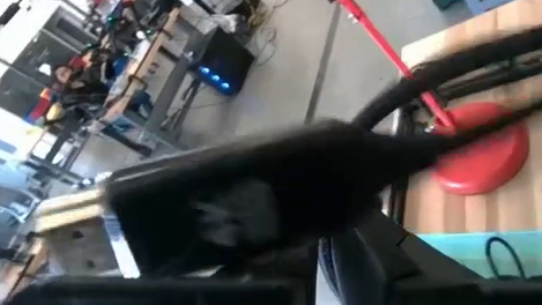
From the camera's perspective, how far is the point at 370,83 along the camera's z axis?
2332 millimetres

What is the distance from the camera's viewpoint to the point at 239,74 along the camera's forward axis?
3819mm

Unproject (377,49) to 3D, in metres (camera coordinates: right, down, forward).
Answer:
(0.717, -0.697, 2.463)

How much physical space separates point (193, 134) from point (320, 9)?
1836 millimetres

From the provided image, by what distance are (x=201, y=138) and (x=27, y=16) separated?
6.856 feet

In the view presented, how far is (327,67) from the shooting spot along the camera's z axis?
282.5 centimetres

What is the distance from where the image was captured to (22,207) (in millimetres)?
4179

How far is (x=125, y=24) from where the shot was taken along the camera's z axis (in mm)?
3844

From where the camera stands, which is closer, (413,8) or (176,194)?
(176,194)

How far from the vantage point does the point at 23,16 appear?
377.0 centimetres

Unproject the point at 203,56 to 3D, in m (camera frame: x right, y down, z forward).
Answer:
(-0.638, -0.928, 3.614)

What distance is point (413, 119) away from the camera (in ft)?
2.17

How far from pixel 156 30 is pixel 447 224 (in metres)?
3.68

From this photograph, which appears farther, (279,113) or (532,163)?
(279,113)

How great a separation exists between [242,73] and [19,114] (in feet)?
8.01

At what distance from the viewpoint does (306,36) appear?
3.36 meters

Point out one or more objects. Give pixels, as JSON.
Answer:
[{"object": "red lamp", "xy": [480, 151]}, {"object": "black usb cable", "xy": [266, 181]}]

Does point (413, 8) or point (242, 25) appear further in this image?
point (242, 25)
